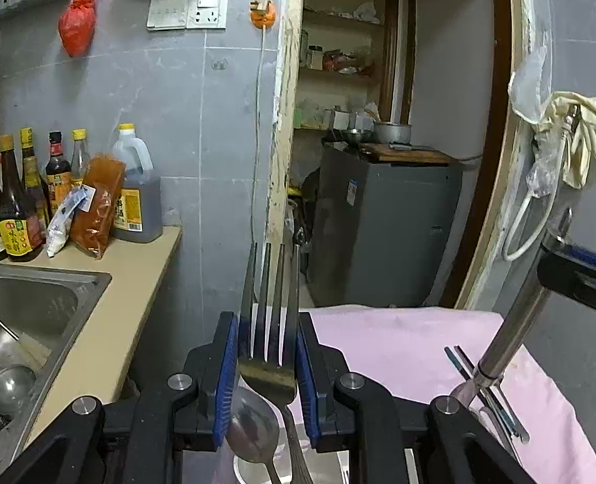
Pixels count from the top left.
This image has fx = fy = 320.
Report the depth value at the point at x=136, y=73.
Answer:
54.2 cm
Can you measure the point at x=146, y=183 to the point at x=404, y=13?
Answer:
188.0 cm
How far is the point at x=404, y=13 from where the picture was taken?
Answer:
150.4 cm
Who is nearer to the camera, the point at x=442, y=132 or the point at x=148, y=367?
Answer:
the point at x=148, y=367
